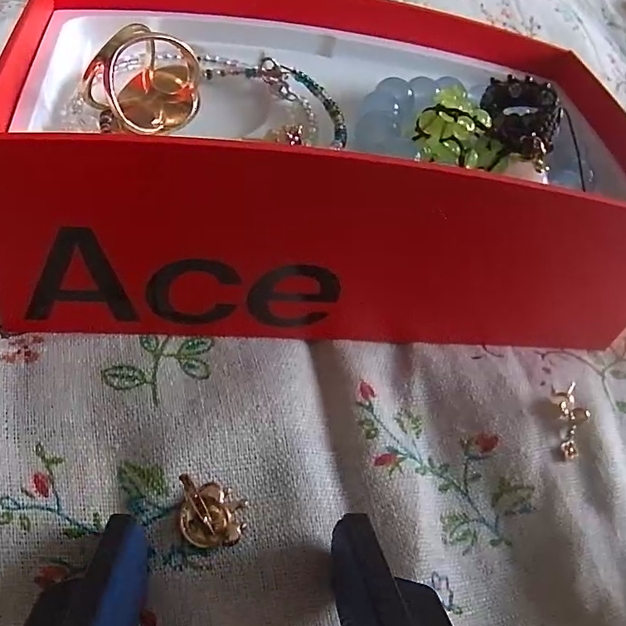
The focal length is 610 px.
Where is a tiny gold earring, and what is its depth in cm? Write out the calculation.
Location: (209, 512)
Edge pixels: (210, 548), (213, 481)
Span in pixels = sqrt((213 - 210)**2 + (548 - 481)**2) = 67 px
Real span ~ 1.4 cm
Depth = focal length * real span / span in pixels = 610 * 1.4 / 67 = 12.7 cm
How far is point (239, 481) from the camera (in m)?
0.127
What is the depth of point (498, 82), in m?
0.152
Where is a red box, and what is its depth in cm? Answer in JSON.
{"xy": [108, 232], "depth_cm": 11.7}
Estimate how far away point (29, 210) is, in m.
0.110
